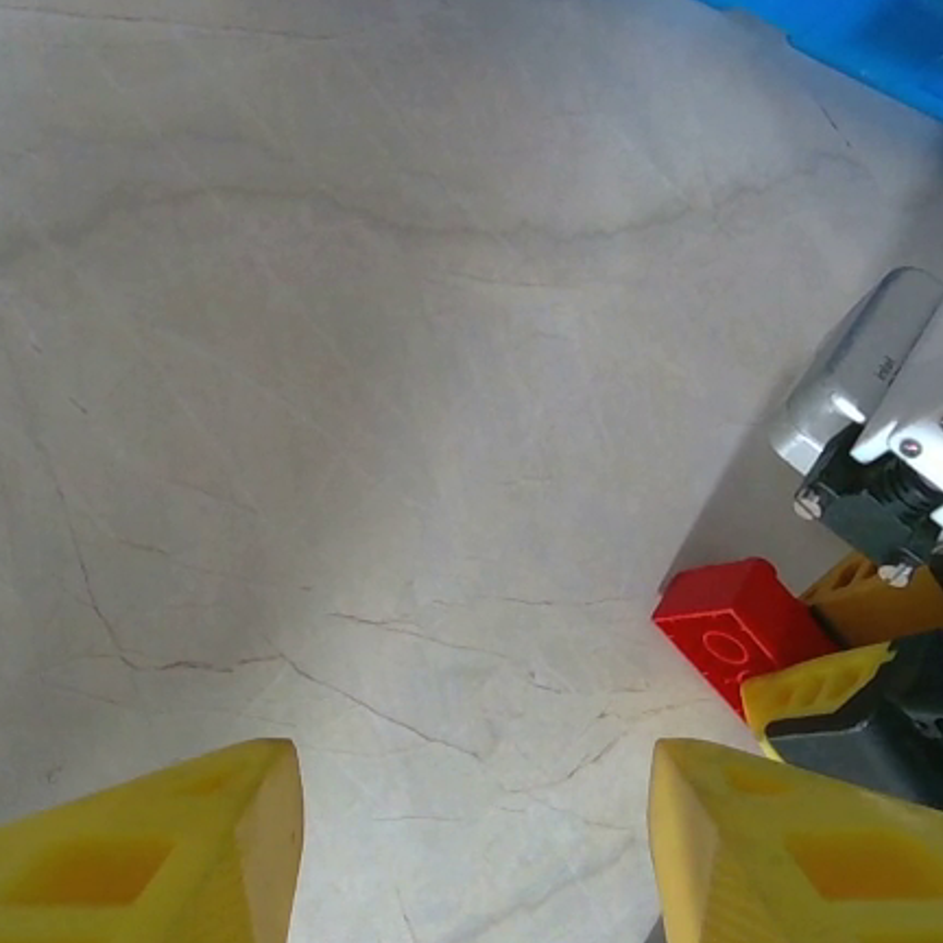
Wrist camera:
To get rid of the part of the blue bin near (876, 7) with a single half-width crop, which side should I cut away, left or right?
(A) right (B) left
A
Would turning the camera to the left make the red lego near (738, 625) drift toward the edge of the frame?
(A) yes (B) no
A
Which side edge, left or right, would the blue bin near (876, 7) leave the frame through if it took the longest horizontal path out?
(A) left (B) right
A
